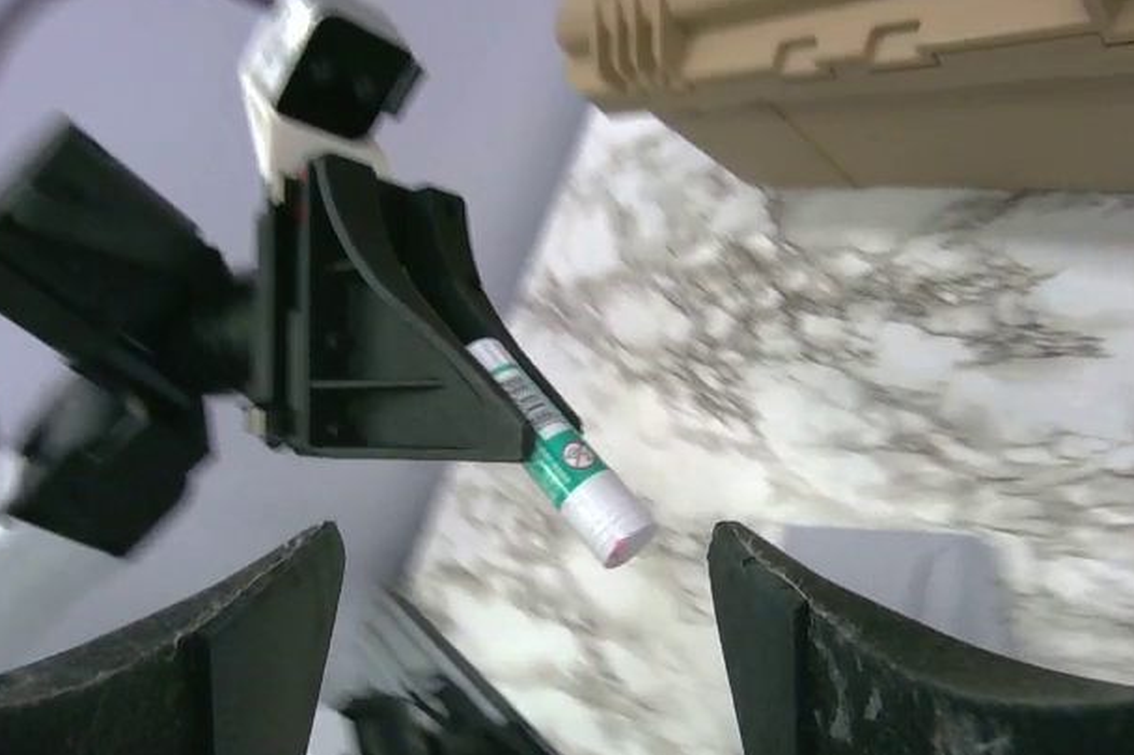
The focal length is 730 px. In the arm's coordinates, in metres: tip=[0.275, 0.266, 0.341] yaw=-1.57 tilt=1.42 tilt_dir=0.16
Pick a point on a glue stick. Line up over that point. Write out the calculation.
Glue stick: at (610, 519)
Going straight down, the gripper lands at: (1041, 694)
Error right in the picture ≈ -0.015 m
Error up in the picture ≈ 0.020 m
Picture right, in the arm's axes = (cos(yaw), sin(yaw)) = (cos(-1.57), sin(-1.57)) = (0.001, -1.000)
Picture up, in the arm's axes = (-sin(yaw), cos(yaw)) = (1.000, 0.001)
Move = error right × picture right + error up × picture up = -0.015 × (0.001, -1.000) + 0.020 × (1.000, 0.001) = (0.020, 0.015) m
Goal = tip + move = (0.275, 0.266) + (0.020, 0.015) = (0.295, 0.281) m
Length of the move = √(0.020² + 0.015²) = 0.025 m
Lined up already (within 0.02 m)? 0.025 ≥ 0.02, so no
